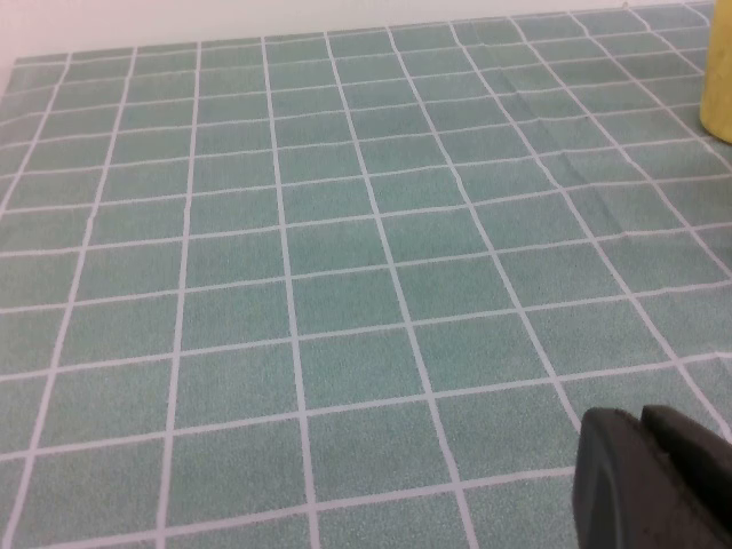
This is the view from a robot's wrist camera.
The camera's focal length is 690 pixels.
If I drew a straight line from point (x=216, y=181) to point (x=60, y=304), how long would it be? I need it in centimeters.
approximately 11.8 centimeters

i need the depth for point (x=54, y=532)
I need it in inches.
approximately 8.8 inches

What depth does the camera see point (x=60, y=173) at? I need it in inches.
approximately 16.0 inches

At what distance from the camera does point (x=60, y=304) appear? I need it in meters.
approximately 0.314 meters

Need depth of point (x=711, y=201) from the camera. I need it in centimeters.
approximately 36.2 centimeters

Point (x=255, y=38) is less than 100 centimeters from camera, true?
yes

